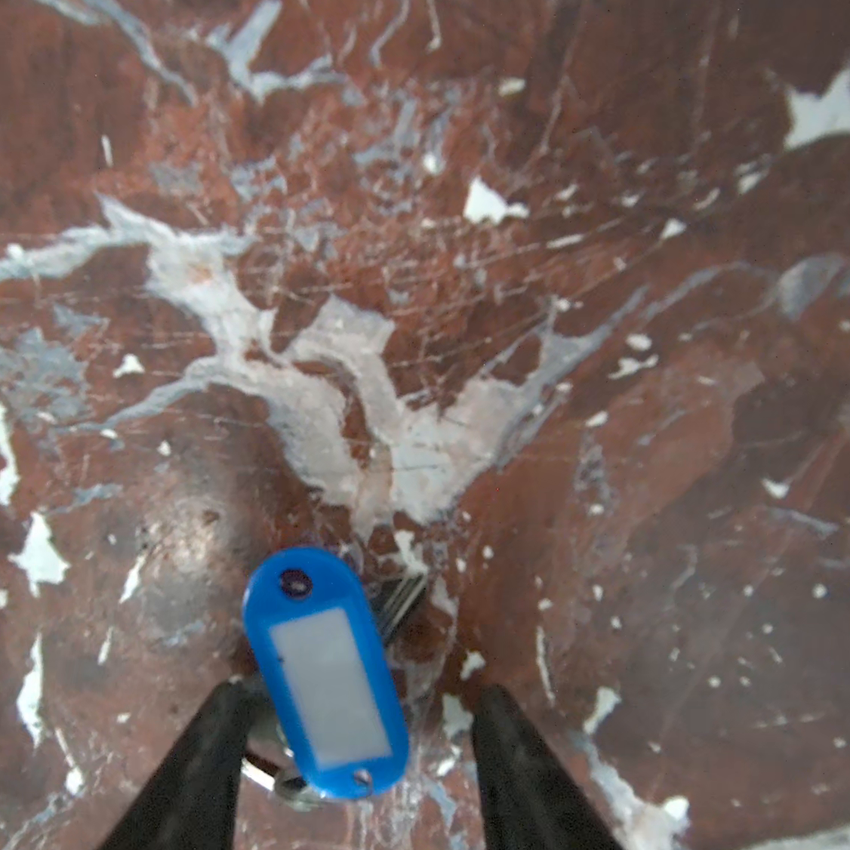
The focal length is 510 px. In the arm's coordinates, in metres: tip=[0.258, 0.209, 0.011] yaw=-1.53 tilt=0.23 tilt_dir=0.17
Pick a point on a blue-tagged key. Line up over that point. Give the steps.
Blue-tagged key: at (314, 637)
Where the gripper would land: (347, 708)
Gap right in the image ≈ -0.005 m
Gap up in the image ≈ 0.017 m
Image right, in the arm's axes = (cos(yaw), sin(yaw)) = (cos(-1.53), sin(-1.53)) = (0.041, -0.999)
Image up, in the arm's axes = (-sin(yaw), cos(yaw)) = (0.999, 0.041)
Move = gap right × image right + gap up × image up = -0.005 × (0.041, -0.999) + 0.017 × (0.999, 0.041) = (0.017, 0.006) m
New position = tip + move = (0.258, 0.209) + (0.017, 0.006) = (0.275, 0.215) m
Distance to move = √(0.017² + 0.006²) = 0.018 m
Lined up to begin with (within 0.02 m)? 0.018 < 0.02, so yes
